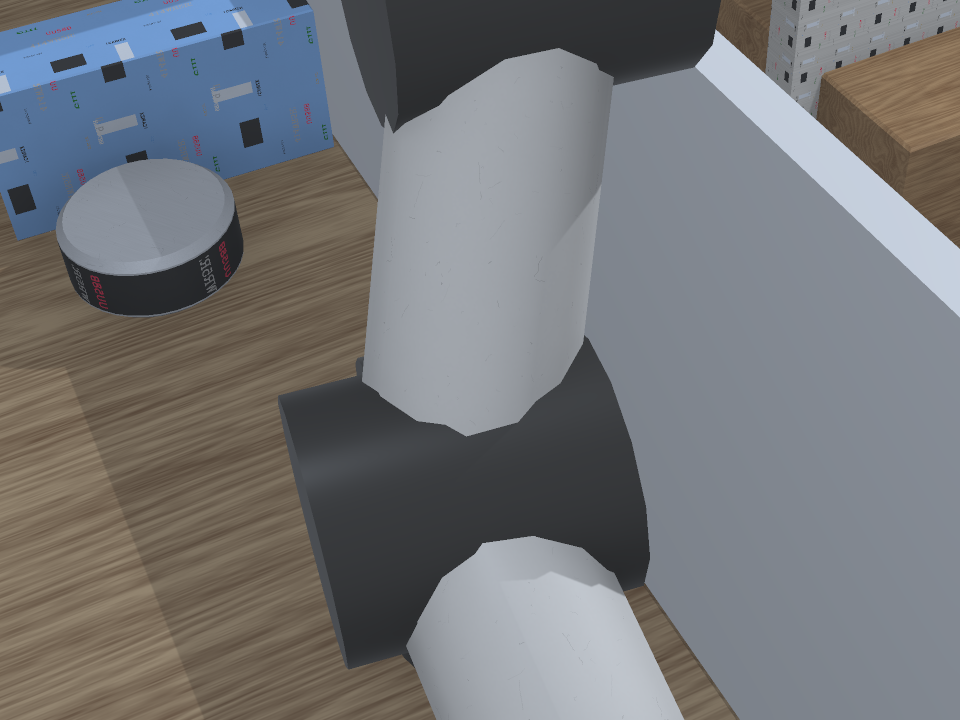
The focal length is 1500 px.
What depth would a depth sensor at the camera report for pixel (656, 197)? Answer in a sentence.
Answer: Looking through the camera, pixel (656, 197) is about 0.636m away.
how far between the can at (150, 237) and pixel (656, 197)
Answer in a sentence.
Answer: Going straight from the can at (150, 237) to pixel (656, 197) covers 0.236m.
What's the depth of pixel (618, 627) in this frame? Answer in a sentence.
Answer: Pixel (618, 627) is at a depth of 0.294m.
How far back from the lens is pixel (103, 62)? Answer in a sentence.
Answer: The z-distance from the camera to pixel (103, 62) is 0.714m.
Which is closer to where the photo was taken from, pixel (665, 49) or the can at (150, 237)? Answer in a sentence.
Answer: For pixel (665, 49) versus the can at (150, 237), closer to the camera is pixel (665, 49).
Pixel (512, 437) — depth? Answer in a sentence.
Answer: Seen from the camera, pixel (512, 437) lies at a depth of 0.297m.
